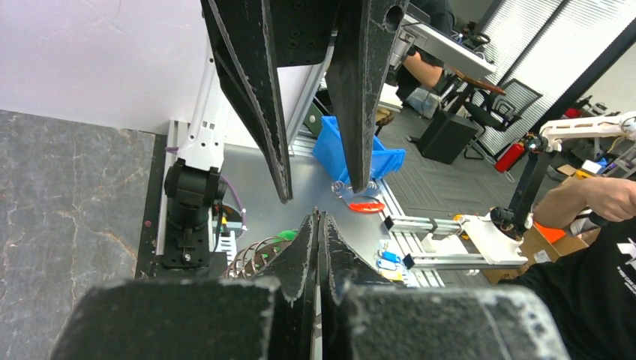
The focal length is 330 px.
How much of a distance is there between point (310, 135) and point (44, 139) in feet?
2.017

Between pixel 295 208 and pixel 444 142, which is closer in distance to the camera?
pixel 295 208

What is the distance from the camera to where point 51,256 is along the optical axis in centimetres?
44.8

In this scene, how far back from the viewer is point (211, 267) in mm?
533

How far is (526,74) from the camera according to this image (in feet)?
12.147

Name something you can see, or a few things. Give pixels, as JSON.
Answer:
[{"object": "keyring", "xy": [251, 256]}]

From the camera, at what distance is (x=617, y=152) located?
3.717 meters

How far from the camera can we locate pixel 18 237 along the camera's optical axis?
1.471ft

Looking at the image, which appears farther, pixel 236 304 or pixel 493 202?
pixel 493 202

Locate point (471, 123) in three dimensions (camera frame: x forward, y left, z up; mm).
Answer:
(3151, -1447, 561)

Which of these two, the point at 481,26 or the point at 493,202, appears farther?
the point at 481,26

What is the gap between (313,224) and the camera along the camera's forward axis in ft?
0.418

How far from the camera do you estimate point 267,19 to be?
11.7 cm

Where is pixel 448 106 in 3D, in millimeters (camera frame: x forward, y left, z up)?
(3713, -1436, 859)

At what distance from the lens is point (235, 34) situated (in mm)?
116

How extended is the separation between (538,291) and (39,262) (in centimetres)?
111.1

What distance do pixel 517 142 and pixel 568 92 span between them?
2.285 feet

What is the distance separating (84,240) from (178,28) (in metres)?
0.426
